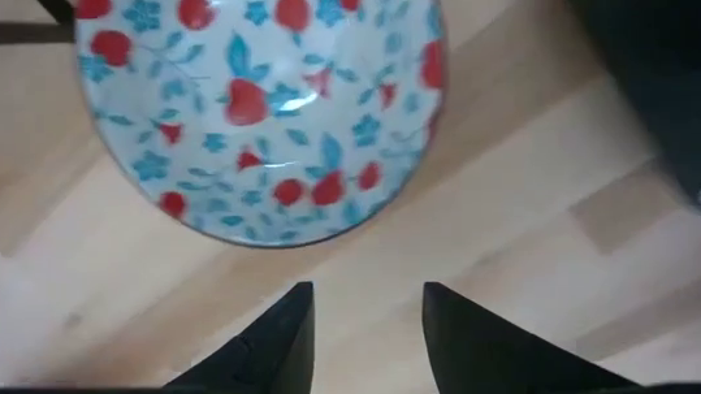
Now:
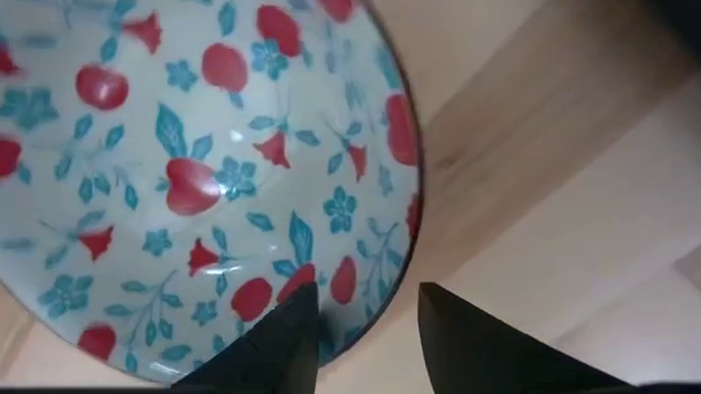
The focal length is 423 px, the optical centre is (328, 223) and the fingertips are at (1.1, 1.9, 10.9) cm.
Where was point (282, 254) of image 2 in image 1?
[314, 162]
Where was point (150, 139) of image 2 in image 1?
[220, 59]
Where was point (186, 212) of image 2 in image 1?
[238, 123]
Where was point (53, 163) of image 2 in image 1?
[150, 64]
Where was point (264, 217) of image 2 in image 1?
[301, 134]
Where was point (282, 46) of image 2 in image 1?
[344, 2]
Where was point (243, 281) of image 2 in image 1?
[282, 179]
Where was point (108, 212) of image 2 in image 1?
[181, 112]
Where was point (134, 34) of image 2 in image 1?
out of view
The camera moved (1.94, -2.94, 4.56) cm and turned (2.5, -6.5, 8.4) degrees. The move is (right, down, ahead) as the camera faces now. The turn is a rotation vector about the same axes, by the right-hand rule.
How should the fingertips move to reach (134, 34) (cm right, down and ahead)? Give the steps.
Match in image 1: out of view, so can't triangulate
Depth: about 11.9 cm
Right of the camera = (x - centre x) * depth / focal length = (134 - 328) * 11.9 / 423 = -5.5 cm
Down from the camera = (y - centre y) * depth / focal length = (34 - 223) * 11.9 / 423 = -5.3 cm
Offset = (right, down, depth) - fingertips = (-5.5, -5.3, 11.9) - (1.1, 1.9, 10.9) = (-6.6, -7.2, 1.0) cm
If I closed now, would that point be between the fingertips? no
